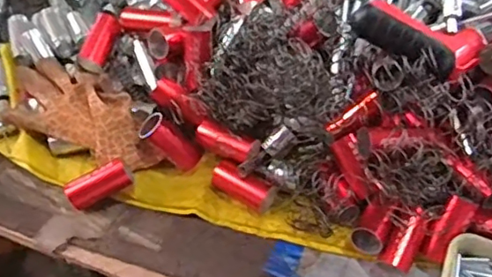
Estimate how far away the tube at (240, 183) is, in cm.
55.1
